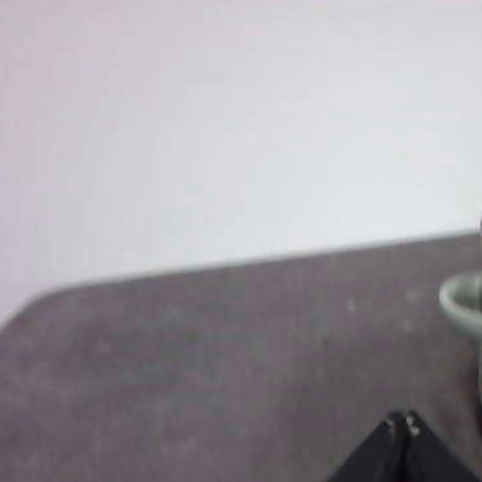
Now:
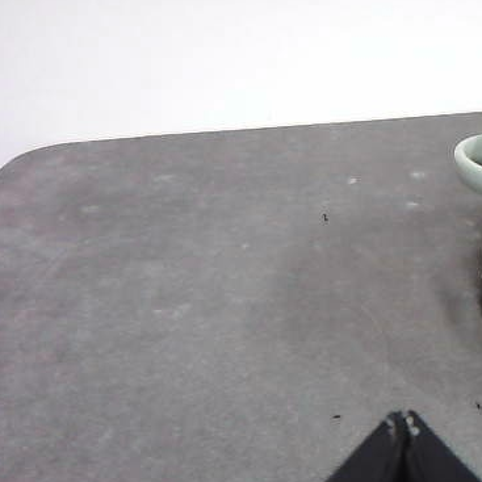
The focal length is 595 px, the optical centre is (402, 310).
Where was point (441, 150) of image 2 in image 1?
[434, 274]
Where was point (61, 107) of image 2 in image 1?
[76, 250]
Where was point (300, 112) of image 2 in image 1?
[299, 242]
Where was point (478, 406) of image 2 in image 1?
out of view
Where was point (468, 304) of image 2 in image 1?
[465, 423]
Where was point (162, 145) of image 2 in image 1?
[170, 280]
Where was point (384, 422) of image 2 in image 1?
on the gripper
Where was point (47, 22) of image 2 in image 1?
[66, 176]
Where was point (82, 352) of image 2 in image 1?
out of view
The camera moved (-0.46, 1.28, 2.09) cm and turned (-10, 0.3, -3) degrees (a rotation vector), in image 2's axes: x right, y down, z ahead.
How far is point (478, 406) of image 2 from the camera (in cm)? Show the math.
Match in image 1: out of view, so can't triangulate
Depth ≈ 30.4 cm
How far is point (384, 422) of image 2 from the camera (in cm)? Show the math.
Match in image 1: it moves with the camera, so can't triangulate
Depth ≈ 12.3 cm
